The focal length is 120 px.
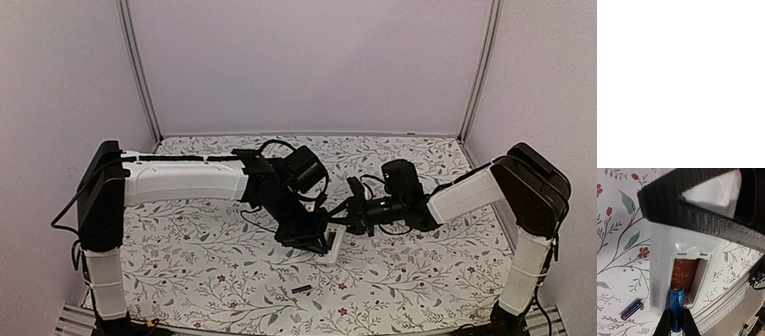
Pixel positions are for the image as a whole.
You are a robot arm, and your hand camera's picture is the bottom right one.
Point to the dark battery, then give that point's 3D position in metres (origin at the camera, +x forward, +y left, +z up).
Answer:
(631,309), at (0.159, 0.071, -0.085)

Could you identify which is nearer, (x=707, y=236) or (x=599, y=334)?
(x=707, y=236)

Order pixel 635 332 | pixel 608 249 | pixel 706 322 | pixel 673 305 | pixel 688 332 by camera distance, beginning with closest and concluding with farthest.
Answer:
pixel 688 332 → pixel 673 305 → pixel 608 249 → pixel 635 332 → pixel 706 322

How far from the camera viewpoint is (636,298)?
0.168 metres

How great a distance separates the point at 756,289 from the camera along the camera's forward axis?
389 millimetres

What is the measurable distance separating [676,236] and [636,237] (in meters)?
0.095

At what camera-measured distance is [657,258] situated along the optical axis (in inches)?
2.85

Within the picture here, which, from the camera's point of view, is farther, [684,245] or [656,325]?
[656,325]

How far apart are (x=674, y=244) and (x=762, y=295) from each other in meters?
0.734

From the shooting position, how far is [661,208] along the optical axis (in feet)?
0.158

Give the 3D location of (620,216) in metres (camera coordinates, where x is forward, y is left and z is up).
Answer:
(0.125, 0.067, 0.040)

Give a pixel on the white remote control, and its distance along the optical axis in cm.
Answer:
(663, 270), 7.5 cm

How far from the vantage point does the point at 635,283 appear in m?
0.159

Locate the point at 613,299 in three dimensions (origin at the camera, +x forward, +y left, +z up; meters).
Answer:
(0.147, 0.094, -0.067)

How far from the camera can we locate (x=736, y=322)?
473mm

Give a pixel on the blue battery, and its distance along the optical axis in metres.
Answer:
(676,303), 0.083 metres

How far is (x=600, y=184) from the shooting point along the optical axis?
10.0 cm

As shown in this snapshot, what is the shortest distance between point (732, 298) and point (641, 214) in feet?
1.098

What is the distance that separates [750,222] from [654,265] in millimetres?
65

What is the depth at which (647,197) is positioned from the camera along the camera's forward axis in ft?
0.149
